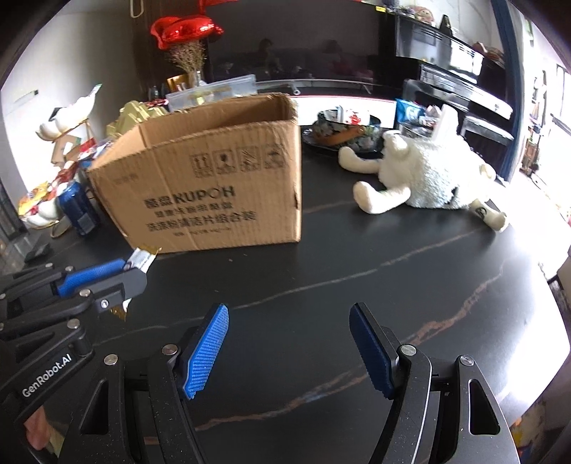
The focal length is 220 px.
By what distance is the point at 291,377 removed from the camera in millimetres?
168

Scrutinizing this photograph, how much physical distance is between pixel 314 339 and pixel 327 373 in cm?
3.6

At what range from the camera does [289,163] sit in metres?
0.18

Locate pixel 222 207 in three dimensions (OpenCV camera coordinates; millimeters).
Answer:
(-68, -39, 215)

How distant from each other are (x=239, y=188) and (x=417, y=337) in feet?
0.75

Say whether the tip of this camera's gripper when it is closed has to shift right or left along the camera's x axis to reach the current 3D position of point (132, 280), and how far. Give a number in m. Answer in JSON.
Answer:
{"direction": "left", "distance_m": 0.098}

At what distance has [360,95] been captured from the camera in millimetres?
1131

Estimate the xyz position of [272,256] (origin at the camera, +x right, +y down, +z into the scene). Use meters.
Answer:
(-0.020, 0.013, 0.260)

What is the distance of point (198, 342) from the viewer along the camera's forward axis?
0.08 m

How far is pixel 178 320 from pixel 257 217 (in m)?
0.14

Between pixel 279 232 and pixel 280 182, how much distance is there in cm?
6.9

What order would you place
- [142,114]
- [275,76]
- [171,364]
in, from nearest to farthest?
[171,364] < [142,114] < [275,76]

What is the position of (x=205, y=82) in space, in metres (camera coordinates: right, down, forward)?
(-0.580, -1.140, 1.141)

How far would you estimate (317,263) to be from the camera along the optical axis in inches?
9.83

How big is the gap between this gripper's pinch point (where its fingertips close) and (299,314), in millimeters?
87

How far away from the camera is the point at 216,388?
0.16 meters

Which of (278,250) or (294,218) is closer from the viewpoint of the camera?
(294,218)

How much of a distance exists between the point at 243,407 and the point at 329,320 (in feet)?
0.38

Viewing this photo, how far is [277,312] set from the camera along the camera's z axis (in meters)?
0.21

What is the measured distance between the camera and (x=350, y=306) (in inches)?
8.35

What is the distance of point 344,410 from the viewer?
14.4 cm

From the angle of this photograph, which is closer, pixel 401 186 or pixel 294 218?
pixel 294 218

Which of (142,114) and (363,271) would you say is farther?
(142,114)

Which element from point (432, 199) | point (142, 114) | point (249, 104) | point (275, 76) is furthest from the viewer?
point (275, 76)

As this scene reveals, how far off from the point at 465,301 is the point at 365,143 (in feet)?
1.16

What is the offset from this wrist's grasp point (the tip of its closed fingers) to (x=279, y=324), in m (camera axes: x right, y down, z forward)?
(-0.010, 0.040, 0.074)

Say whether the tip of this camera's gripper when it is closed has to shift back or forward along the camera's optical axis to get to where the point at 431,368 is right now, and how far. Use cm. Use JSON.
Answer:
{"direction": "back", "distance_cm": 7.0}
